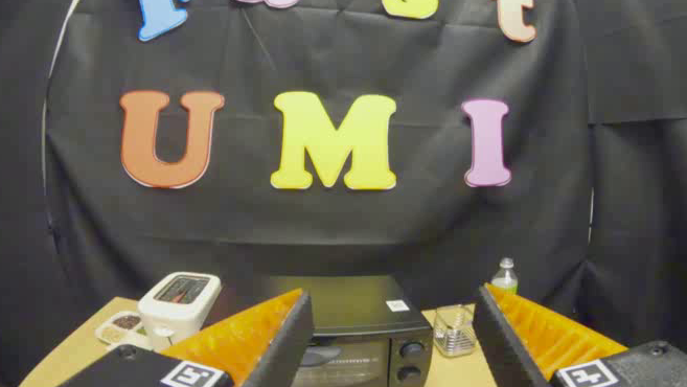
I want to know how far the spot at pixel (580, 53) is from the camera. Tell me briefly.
Along the camera's viewing axis, the spot at pixel (580, 53) is 95.7 cm out.
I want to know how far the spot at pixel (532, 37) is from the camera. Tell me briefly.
Along the camera's viewing axis, the spot at pixel (532, 37) is 96.0 cm out.
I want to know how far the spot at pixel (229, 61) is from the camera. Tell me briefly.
Along the camera's viewing axis, the spot at pixel (229, 61) is 87.8 cm out.
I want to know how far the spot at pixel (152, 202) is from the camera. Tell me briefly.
Along the camera's viewing axis, the spot at pixel (152, 202) is 83.7 cm out.
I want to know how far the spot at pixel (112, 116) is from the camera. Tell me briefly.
Along the camera's viewing axis, the spot at pixel (112, 116) is 79.9 cm out.
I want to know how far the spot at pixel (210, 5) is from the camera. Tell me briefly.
Along the camera's viewing axis, the spot at pixel (210, 5) is 85.5 cm out.
